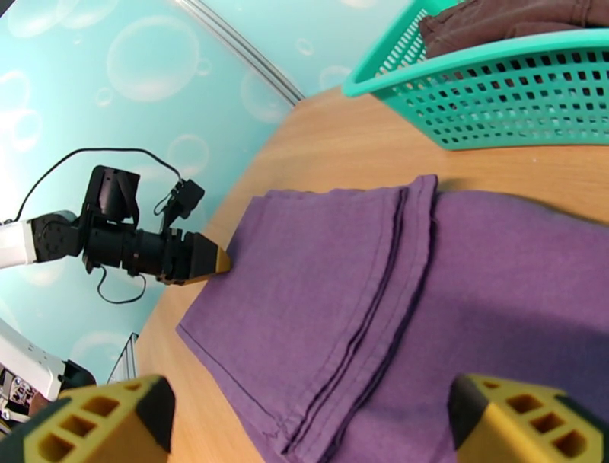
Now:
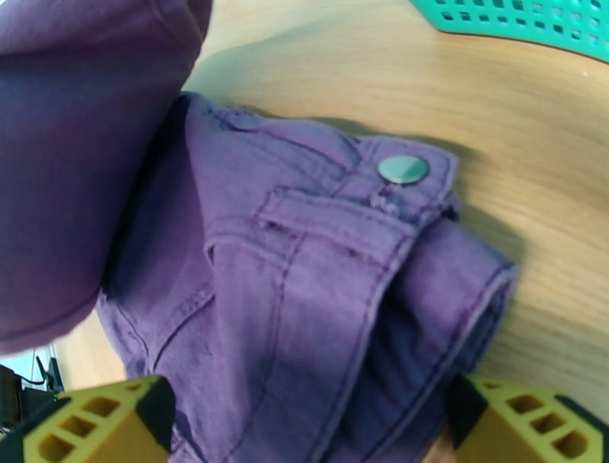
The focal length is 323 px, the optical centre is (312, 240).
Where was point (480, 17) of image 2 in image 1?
[463, 138]
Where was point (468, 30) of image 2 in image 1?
[460, 148]
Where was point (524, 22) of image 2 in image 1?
[488, 135]
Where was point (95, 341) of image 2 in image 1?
[191, 367]
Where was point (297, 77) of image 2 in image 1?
[360, 188]
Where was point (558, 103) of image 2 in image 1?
[509, 188]
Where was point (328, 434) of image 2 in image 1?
[358, 382]
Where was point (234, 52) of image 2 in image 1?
[317, 164]
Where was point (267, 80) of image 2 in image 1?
[341, 189]
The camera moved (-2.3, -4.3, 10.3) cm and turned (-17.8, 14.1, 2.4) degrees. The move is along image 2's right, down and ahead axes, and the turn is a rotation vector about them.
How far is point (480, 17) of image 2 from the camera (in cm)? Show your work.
Same point in image 1: (463, 138)
Lens distortion: too large to triangulate
Depth by eye ≈ 11.3 cm
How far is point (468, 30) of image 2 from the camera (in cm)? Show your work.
Same point in image 1: (460, 148)
Lens distortion: too large to triangulate
Depth by eye ≈ 13.0 cm
